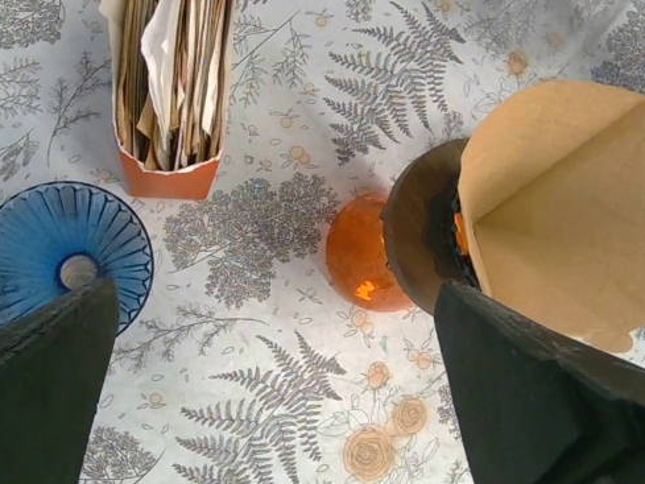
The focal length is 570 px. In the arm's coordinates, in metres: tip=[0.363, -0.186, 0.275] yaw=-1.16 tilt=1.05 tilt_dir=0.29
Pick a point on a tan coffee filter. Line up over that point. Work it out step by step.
Tan coffee filter: at (575, 187)
Going straight down, the gripper lands at: (203, 314)
Error right in the image ≈ 0.158 m
Error up in the image ≈ 0.057 m
Image right, in the arm's axes = (cos(yaw), sin(yaw)) = (cos(-1.16), sin(-1.16)) = (0.399, -0.917)
Image up, in the arm's axes = (-sin(yaw), cos(yaw)) = (0.917, 0.399)
Move = error right · image right + error up · image up = 0.158 · (0.399, -0.917) + 0.057 · (0.917, 0.399) = (0.115, -0.122) m
New position = tip + move = (0.363, -0.186) + (0.115, -0.122) = (0.478, -0.308) m
Distance to move = √(0.115² + (-0.122)²) = 0.168 m
Already lined up (within 0.02 m)? 0.168 ≥ 0.02, so no
